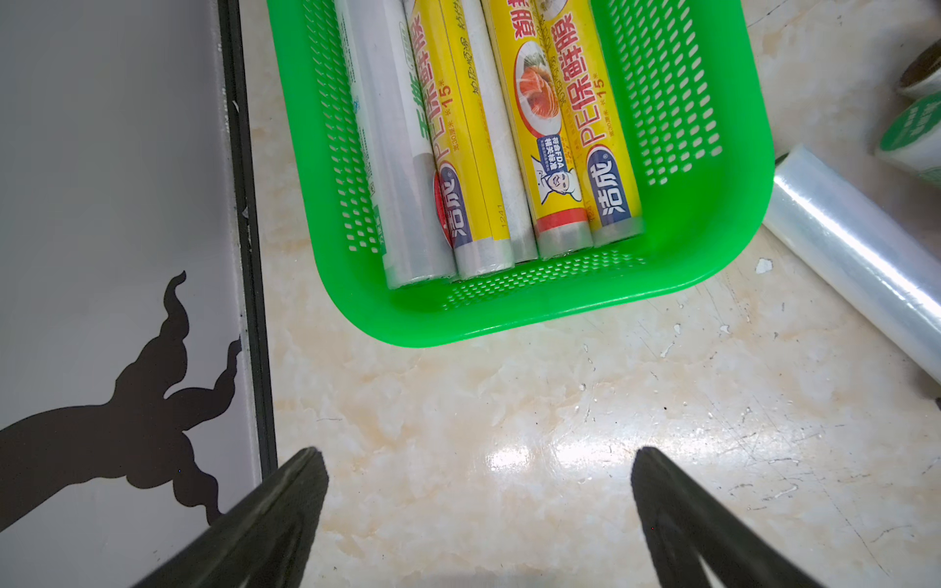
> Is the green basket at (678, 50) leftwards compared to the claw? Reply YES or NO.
NO.
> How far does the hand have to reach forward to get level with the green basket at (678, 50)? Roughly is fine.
Roughly 0.18 m.
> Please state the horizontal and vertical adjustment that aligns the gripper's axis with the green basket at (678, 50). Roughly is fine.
Right by 0.13 m / up by 0.12 m.
